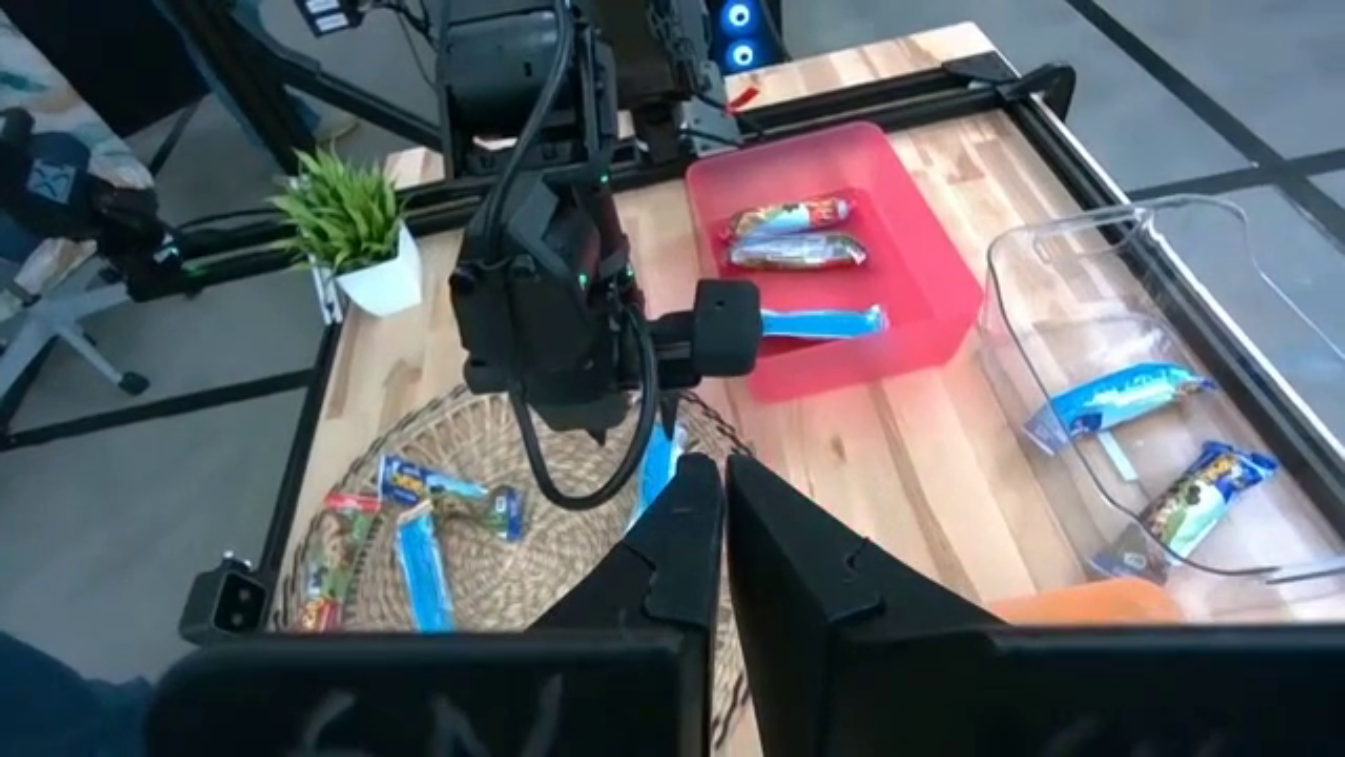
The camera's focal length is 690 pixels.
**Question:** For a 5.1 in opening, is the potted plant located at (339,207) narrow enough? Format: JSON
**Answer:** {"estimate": true}

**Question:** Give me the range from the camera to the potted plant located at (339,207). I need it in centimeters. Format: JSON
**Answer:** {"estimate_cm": 60.0}

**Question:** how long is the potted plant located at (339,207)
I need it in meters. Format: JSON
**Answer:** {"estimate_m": 0.158}

